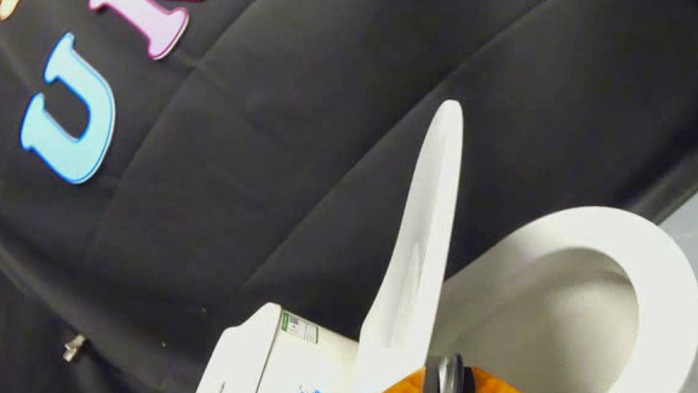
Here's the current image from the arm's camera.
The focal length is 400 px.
**dist the spot at pixel (550, 158) to the spot at pixel (423, 0)? Use metres.**
about 0.414 meters

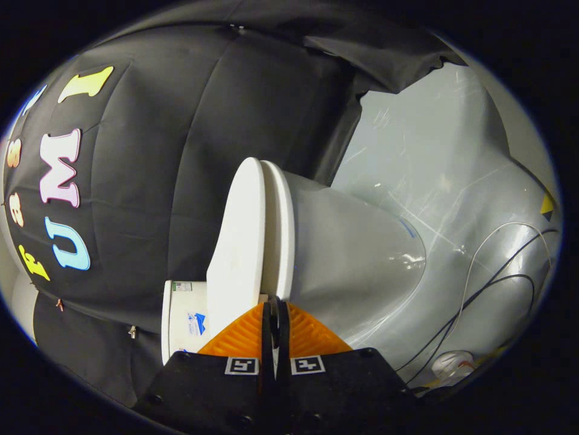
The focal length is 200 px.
**dist the spot at pixel (108, 258) to the spot at pixel (438, 209)? Use metres.**
about 1.214 meters

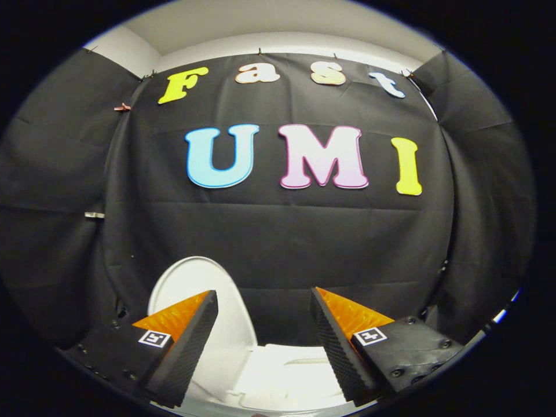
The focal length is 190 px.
**dist the spot at pixel (410, 296) to the spot at pixel (146, 243)? Use metres.**
about 1.327 meters

